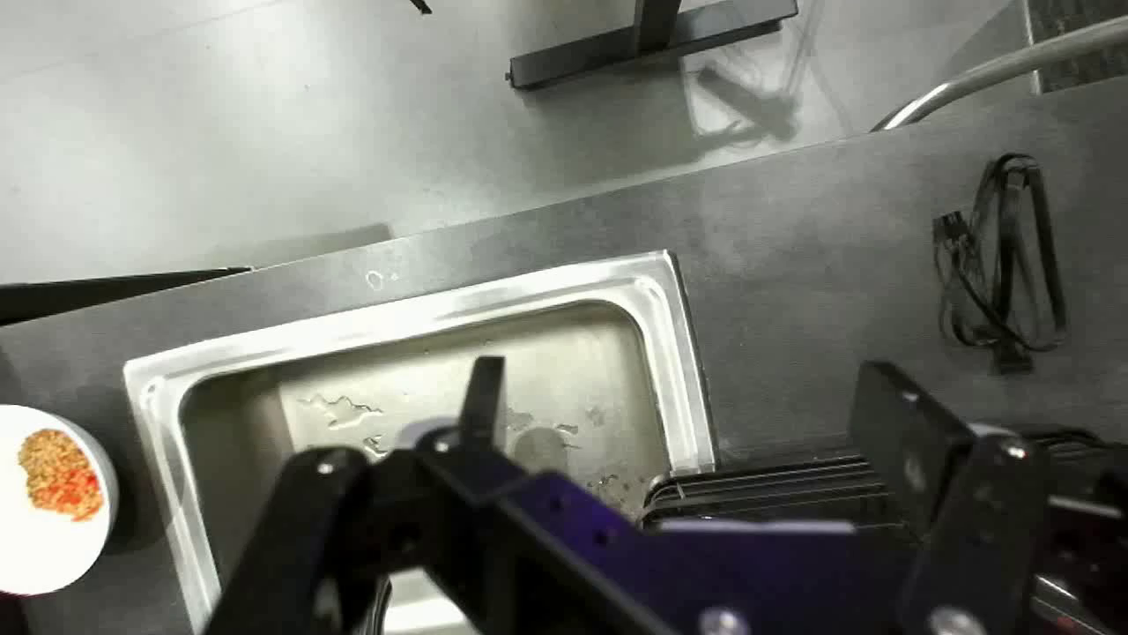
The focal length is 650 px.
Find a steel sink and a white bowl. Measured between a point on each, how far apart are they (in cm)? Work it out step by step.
Steel sink: pixel (397, 326), depth ≈ 60.9 cm
White bowl: pixel (27, 528), depth ≈ 66.5 cm
Difference across the image ≈ 44.5 cm
Depth difference = 66.5 − 60.9 = 5.6 cm
Distance = √(difference across the image² + depth difference²) = √(44.5² + 5.6²) = 44.9 cm
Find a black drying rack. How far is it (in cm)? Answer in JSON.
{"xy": [775, 486], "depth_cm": 55.9}
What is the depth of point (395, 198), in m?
1.509
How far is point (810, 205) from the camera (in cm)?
56.7
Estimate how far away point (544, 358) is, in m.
0.734
